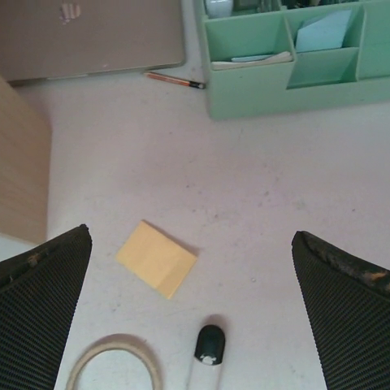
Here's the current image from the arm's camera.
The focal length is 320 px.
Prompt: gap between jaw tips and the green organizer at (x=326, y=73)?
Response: 31.4 cm

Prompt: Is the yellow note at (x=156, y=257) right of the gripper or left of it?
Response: left

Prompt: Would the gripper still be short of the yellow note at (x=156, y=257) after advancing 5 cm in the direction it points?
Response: yes

